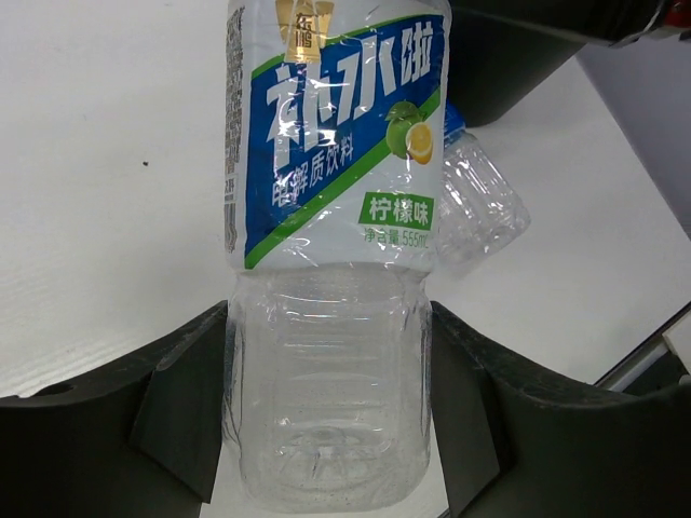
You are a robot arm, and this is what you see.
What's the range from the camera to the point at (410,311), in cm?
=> approx. 11.4 cm
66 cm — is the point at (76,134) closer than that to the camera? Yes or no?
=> yes
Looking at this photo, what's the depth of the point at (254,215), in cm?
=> approx. 10.9 cm
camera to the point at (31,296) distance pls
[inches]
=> approx. 9.8 in
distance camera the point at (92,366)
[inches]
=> approx. 9.8 in
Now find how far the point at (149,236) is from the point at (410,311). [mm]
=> approx. 229 mm
